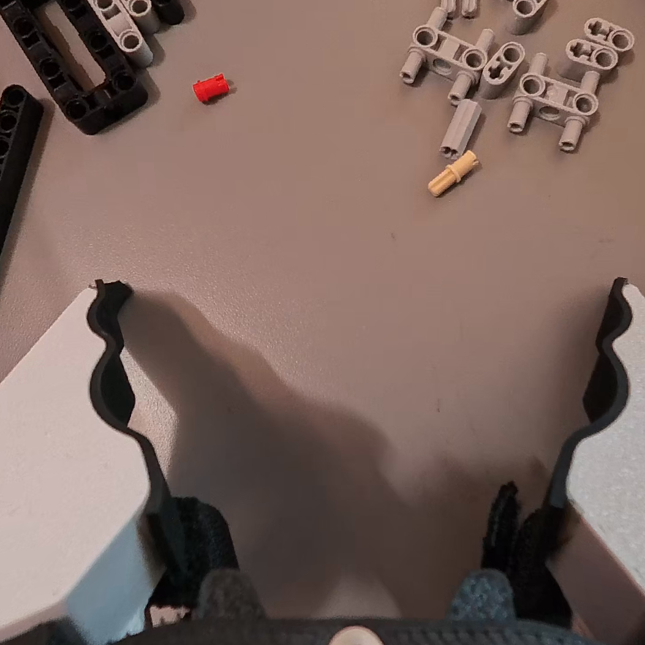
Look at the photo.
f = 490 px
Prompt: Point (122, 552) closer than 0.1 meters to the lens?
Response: Yes.

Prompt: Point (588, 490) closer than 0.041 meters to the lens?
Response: No.

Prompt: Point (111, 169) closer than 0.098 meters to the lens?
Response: No.

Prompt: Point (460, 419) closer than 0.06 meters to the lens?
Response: No.

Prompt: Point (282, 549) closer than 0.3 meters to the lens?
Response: Yes.

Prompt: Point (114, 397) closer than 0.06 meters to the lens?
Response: No.

